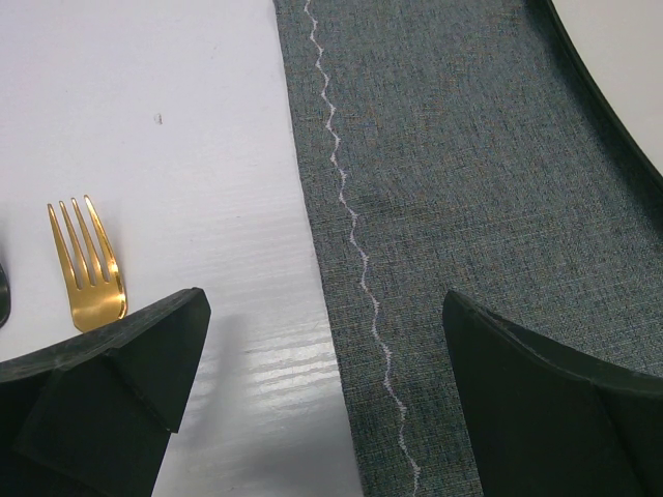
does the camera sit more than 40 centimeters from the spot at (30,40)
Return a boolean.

false

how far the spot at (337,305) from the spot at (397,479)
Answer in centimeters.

7.2 centimeters

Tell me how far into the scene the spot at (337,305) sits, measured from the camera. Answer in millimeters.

179 millimeters

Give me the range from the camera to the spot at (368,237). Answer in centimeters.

19.1 centimeters

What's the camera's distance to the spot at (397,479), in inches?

6.1 inches

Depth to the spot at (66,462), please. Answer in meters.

0.075 meters

